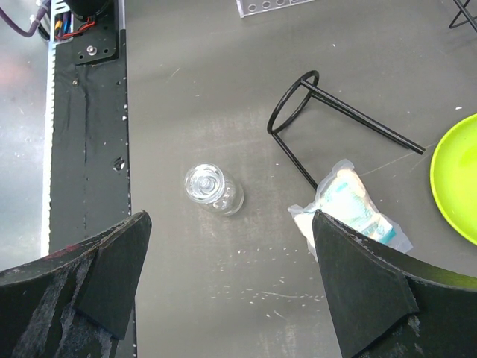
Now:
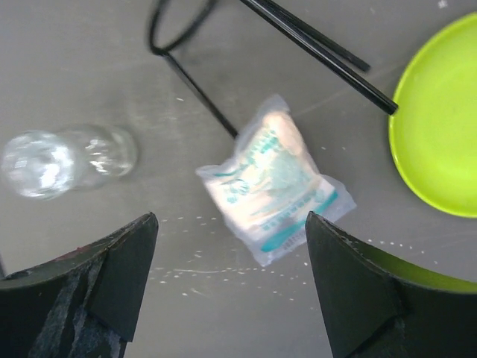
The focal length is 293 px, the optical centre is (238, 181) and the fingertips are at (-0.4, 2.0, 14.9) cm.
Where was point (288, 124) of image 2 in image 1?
[355, 176]
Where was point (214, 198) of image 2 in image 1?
[299, 228]
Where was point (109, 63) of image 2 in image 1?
[233, 141]
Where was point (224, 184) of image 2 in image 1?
[308, 216]
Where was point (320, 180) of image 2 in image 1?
[380, 218]
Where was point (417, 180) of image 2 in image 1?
[459, 223]
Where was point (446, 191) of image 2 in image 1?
out of view
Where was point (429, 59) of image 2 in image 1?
[454, 138]
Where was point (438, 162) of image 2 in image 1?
out of view
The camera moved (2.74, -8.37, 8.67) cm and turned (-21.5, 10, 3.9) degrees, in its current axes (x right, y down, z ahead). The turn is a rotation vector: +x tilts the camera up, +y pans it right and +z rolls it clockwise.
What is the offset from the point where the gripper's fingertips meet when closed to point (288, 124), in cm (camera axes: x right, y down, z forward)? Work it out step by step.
Match in image 1: (355, 176)
Lens distortion: small
Corrected for the turn = (355, 176) rotated by (21.5, -10, -3.9) degrees = (301, 56)
Shift in y = 56 - 124 = -68 px
Pixels from centre = 56 - 181 = -125 px
Depth = (focal length * move down - pixels from centre * move ahead) / shift = (293 * (-8.37) - (-125) * 8.67) / (-68) = (-2452.41 - (-1083.75)) / (-68) = -1368.66 / (-68) = 20.1 cm
Right of the camera = (x - centre x) * depth / focal length = (288 - 238) * 20.1 / 293 = 3.4 cm
Down from the camera = (y - centre y) * depth / focal length = (124 - 181) * 20.1 / 293 = -3.9 cm
From the fingertips = (right, down, depth) - fingertips = (3.4, -3.9, 20.1) - (-0.4, 2.0, 14.9) = (3.8, -5.9, 5.2) cm
Would the fingertips close on that exact spot? no
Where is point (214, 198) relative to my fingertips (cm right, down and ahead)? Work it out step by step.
Match in image 1: (299, 228)
Lens distortion: small
Corrected for the turn = (299, 228) rotated by (21.5, -10, -3.9) degrees = (246, 114)
Shift in y = 114 - 198 = -84 px
Pixels from centre = 114 - 181 = -67 px
Depth = (focal length * move down - pixels from centre * move ahead) / shift = (293 * (-8.37) - (-67) * 8.67) / (-84) = (-2452.41 - (-580.89)) / (-84) = -1871.52 / (-84) = 22.3 cm
Right of the camera = (x - centre x) * depth / focal length = (214 - 238) * 22.3 / 293 = -1.8 cm
Down from the camera = (y - centre y) * depth / focal length = (198 - 181) * 22.3 / 293 = 1.3 cm
From the fingertips = (right, down, depth) - fingertips = (-1.8, 1.3, 22.3) - (-0.4, 2.0, 14.9) = (-1.4, -0.7, 7.4) cm
Would the fingertips close on that exact spot? no
